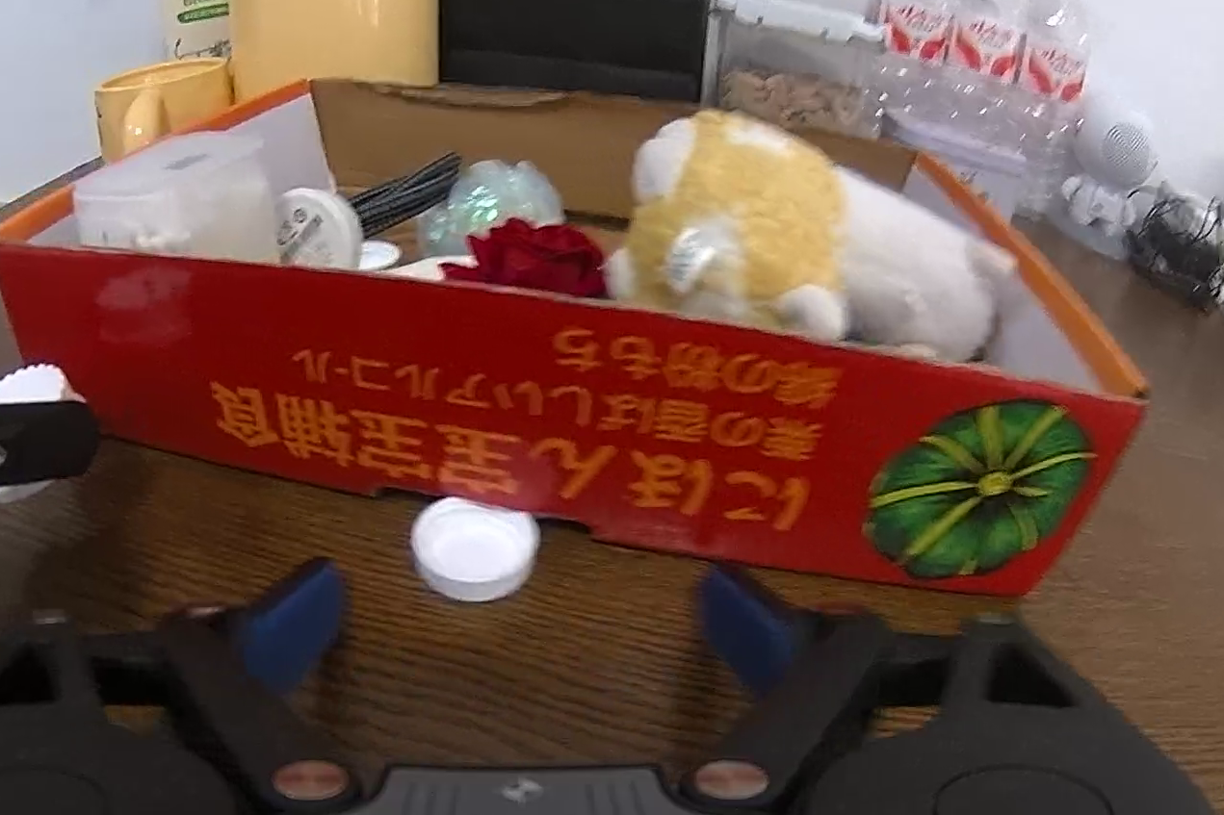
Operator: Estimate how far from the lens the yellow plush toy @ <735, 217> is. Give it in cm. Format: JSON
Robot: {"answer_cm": 14.4}
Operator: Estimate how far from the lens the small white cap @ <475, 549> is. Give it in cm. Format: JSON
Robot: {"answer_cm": 17.1}
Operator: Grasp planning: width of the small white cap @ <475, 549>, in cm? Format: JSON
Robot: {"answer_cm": 3.1}
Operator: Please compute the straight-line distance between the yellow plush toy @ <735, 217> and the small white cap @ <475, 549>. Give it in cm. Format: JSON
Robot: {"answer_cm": 9.8}
